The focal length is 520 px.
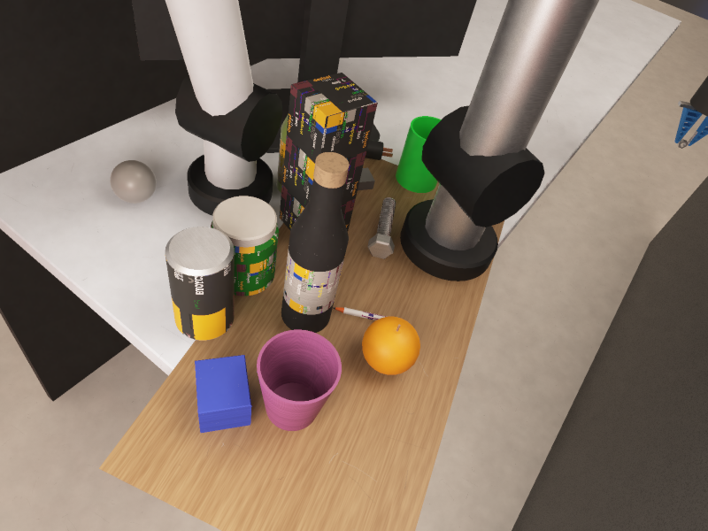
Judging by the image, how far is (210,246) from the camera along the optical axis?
20.38 inches

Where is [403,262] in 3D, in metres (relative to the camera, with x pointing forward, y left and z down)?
(0.718, -0.068, -0.004)

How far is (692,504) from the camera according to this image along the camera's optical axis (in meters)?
0.578

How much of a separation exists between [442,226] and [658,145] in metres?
2.359

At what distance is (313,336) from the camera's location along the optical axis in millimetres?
516

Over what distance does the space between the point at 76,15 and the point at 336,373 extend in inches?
26.55

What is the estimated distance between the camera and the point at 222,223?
1.861ft

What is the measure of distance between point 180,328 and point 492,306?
1.263 metres

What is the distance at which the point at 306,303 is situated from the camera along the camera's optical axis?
1.870 feet

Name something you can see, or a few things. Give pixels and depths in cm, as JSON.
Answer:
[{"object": "cup", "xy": [296, 377], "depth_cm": 56.0}, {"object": "ball", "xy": [133, 181], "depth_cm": 66.5}, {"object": "bolt", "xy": [382, 237], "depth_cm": 69.8}, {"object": "block", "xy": [222, 393], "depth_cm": 50.1}]

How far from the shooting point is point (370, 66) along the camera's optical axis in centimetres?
106.3

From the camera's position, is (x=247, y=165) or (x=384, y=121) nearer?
(x=247, y=165)

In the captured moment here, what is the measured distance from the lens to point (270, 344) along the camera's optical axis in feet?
1.647

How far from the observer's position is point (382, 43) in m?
0.836

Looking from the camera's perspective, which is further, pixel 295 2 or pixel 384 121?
pixel 384 121

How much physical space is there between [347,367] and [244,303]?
5.80 inches

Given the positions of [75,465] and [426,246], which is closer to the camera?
[426,246]

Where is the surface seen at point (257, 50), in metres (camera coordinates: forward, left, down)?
(0.772, 0.144, -0.320)
